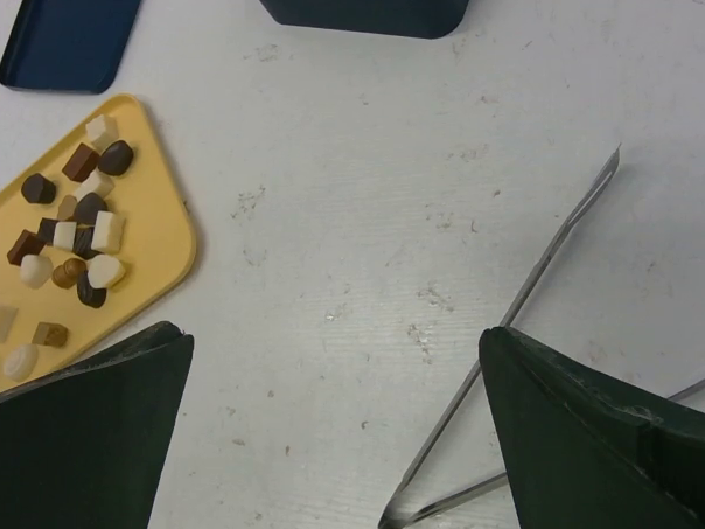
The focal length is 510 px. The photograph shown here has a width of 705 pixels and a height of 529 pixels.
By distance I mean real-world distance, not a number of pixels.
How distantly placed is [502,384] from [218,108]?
411 millimetres

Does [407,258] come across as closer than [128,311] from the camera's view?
Yes

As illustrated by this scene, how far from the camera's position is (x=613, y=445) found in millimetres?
78

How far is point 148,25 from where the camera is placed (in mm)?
526

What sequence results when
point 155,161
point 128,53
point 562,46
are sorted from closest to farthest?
point 562,46
point 155,161
point 128,53

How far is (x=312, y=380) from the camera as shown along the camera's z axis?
371 millimetres

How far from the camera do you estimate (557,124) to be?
35.0 centimetres

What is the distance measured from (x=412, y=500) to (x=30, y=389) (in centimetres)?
28.9

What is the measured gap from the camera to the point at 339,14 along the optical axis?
1.358ft

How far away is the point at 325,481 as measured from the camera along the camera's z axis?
35.1 cm

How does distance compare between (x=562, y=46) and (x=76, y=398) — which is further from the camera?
(x=562, y=46)

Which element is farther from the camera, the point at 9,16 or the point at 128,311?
the point at 9,16

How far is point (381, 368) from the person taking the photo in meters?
0.355

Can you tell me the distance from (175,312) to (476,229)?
25.8 cm

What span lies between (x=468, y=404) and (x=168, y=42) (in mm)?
448

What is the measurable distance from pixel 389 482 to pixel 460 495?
0.156 ft

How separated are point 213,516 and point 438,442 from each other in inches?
7.18

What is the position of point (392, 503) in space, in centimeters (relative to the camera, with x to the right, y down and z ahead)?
(2.6, 15.7, 33.1)

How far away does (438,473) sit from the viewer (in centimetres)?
32.6

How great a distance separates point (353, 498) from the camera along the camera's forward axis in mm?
341

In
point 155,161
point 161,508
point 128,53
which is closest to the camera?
point 161,508

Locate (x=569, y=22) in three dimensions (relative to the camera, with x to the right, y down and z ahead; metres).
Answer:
(0.155, -0.173, 0.363)

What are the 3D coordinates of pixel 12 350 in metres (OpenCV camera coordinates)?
(-0.336, 0.085, 0.488)
